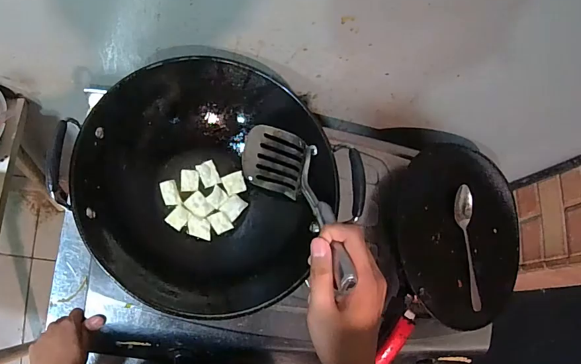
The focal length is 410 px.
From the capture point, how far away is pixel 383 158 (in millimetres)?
663

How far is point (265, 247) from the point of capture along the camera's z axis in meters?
0.501

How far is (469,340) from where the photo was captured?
63.9 centimetres

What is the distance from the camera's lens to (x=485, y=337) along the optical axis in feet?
2.157

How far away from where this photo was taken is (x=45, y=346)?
38.2cm

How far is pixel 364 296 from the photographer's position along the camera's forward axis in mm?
321

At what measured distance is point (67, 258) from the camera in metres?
0.571

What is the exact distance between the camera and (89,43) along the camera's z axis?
1.722 feet
